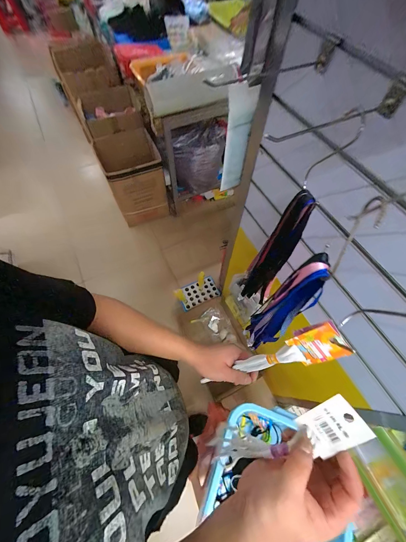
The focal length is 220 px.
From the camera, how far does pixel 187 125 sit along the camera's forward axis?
1.307 metres

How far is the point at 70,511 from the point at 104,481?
0.127 ft

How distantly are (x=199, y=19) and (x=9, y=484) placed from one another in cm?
212.7

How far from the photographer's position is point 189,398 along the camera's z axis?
1.244m

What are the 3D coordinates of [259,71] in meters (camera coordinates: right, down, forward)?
(0.107, -0.381, 0.420)

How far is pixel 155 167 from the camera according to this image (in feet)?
4.660

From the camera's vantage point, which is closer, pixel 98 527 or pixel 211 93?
pixel 98 527

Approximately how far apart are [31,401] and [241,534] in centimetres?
23.9

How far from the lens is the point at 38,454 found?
167 millimetres

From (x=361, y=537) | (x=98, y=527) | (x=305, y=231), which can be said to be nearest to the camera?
(x=98, y=527)

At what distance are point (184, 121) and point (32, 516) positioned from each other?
5.009 ft

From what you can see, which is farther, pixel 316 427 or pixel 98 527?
pixel 316 427

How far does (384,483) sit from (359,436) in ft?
2.809

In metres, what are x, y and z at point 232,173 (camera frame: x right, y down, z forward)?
(0.087, -0.292, 0.660)

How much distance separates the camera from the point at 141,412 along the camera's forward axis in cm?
31.1

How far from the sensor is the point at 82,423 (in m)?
0.213

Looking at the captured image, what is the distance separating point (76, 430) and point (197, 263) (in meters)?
1.525

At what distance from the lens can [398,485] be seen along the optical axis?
0.694m

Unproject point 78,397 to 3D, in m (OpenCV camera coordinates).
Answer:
(-0.122, 0.124, 0.215)

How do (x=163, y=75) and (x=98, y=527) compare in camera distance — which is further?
(x=163, y=75)

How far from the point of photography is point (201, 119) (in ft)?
4.272

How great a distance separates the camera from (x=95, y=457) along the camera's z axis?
20.7 centimetres

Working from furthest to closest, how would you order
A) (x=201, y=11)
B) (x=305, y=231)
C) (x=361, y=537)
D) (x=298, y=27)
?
(x=201, y=11), (x=361, y=537), (x=305, y=231), (x=298, y=27)
